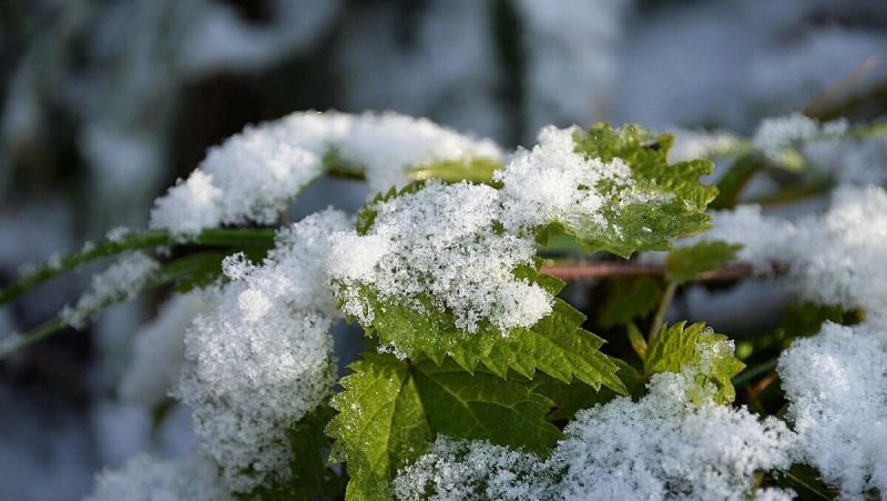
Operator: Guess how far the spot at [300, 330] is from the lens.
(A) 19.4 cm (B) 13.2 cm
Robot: A
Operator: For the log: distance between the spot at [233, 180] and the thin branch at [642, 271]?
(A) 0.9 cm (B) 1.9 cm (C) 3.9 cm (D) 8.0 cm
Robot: D
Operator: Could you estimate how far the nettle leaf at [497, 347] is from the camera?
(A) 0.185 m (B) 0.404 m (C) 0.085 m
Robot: A
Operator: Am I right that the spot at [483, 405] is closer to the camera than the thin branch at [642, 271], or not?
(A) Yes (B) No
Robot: A
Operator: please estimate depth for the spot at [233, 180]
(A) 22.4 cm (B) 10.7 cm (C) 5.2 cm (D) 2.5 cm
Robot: A
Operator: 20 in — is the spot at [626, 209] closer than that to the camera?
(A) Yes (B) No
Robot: A
